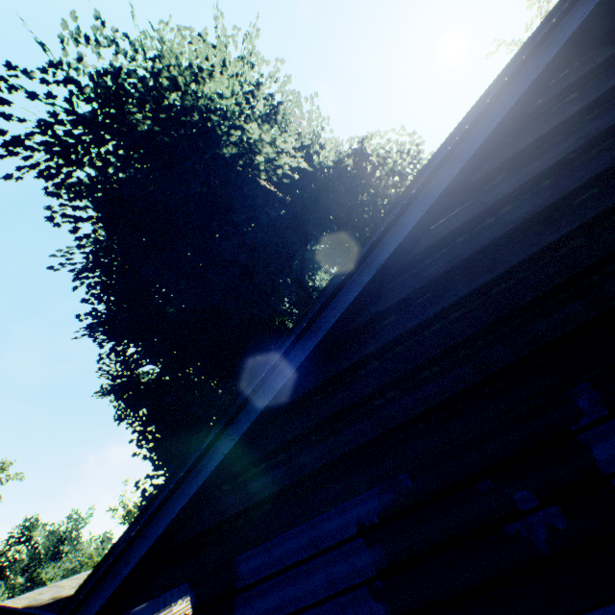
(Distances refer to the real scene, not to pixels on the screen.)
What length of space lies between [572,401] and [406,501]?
1.25m

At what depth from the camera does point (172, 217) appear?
463 inches

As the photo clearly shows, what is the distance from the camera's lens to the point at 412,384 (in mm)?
2371

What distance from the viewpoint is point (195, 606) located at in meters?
2.54

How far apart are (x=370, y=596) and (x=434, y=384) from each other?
1468 mm

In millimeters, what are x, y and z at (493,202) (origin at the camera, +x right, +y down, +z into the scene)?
(1553, -879, 2568)

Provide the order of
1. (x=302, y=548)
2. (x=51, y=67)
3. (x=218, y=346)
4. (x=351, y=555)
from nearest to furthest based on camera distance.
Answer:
(x=351, y=555) < (x=302, y=548) < (x=51, y=67) < (x=218, y=346)

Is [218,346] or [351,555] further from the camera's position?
[218,346]

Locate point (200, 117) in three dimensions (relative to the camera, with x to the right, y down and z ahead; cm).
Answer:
(-317, -561, 909)

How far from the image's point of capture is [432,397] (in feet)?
7.48

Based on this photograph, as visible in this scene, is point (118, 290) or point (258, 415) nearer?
point (258, 415)

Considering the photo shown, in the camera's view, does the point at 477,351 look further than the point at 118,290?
No

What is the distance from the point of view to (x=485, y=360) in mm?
2209

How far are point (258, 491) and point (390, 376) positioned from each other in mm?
1503

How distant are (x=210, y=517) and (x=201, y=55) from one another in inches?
396

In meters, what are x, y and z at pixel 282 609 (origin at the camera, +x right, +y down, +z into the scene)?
(-0.18, 2.21, 2.25)

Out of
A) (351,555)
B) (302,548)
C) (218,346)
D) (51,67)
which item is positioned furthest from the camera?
(218,346)

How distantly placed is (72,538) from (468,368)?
360ft

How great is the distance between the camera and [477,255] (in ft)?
8.14

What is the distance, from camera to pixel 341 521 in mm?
2271

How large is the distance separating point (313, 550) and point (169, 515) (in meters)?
1.12

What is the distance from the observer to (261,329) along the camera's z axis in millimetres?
15992

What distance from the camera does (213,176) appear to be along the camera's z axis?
12852mm
